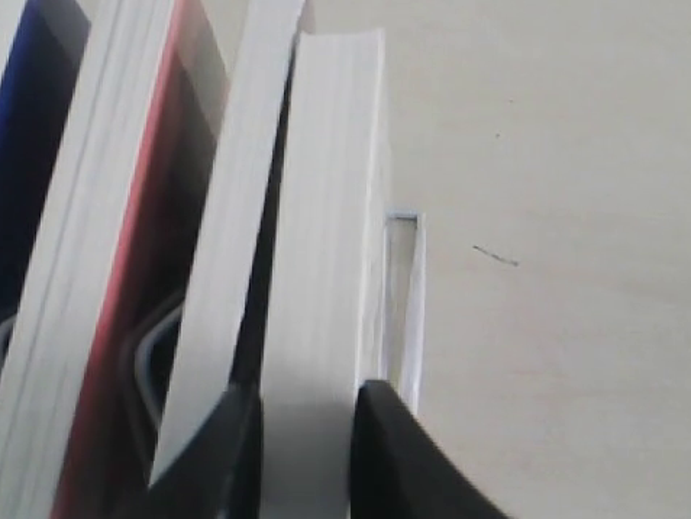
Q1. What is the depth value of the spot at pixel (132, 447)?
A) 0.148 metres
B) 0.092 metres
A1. A

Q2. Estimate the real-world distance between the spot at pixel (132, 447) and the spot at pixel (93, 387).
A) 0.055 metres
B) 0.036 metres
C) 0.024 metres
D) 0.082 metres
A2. C

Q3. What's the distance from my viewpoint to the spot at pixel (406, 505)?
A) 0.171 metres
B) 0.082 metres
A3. B

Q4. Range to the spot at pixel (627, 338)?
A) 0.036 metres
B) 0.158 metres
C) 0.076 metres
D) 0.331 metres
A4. D

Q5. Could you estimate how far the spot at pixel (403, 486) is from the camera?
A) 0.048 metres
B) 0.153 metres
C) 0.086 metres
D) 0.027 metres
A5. C

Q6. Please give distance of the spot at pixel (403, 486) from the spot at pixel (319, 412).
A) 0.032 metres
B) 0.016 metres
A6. A

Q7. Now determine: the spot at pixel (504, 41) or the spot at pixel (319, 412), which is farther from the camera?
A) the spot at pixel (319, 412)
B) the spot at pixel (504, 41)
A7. B

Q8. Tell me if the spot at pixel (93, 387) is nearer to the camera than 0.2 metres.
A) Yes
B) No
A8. A

